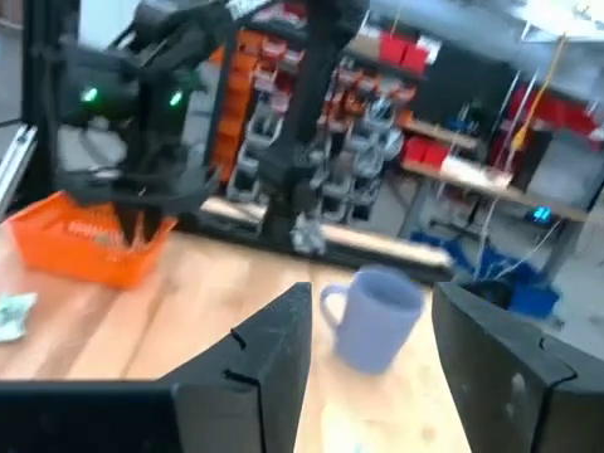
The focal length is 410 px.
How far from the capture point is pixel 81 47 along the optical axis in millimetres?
376

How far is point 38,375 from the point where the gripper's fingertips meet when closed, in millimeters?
369

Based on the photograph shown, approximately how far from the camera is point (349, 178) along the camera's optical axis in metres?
2.306

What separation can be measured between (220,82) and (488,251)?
7.409ft

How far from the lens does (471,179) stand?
2.320m

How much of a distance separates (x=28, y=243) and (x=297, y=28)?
6.233ft

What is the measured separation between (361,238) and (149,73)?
1.703ft

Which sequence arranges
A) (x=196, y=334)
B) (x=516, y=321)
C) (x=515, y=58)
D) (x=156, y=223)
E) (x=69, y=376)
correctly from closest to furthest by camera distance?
(x=516, y=321), (x=69, y=376), (x=196, y=334), (x=156, y=223), (x=515, y=58)

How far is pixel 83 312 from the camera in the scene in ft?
1.452

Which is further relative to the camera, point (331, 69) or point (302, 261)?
point (302, 261)

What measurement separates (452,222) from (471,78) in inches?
76.00

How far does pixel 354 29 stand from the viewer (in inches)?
22.10

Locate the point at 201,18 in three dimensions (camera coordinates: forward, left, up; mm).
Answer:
(415, 99, 208)

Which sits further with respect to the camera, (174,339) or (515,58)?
(515,58)

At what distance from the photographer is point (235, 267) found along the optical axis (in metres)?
0.605

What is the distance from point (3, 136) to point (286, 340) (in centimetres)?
346.2

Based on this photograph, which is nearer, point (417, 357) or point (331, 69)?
point (417, 357)

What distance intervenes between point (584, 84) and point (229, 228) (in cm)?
532.2

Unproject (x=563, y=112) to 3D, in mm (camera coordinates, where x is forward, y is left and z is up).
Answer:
(4404, -2970, 1296)

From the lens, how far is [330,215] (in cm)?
238.8

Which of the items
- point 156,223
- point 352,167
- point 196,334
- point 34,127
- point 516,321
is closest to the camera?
point 516,321

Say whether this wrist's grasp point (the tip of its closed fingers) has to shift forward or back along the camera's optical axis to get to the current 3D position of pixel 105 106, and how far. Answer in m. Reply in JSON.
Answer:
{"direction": "forward", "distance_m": 0.283}

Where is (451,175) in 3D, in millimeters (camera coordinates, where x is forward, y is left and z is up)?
(2251, -846, 288)

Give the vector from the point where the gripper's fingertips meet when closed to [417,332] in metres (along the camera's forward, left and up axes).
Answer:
(0.466, -0.147, -0.134)

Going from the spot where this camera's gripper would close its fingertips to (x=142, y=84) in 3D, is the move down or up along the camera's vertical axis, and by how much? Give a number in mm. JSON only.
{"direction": "up", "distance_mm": 158}

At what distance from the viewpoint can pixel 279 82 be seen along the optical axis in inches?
87.63

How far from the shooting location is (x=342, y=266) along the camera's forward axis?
0.687m
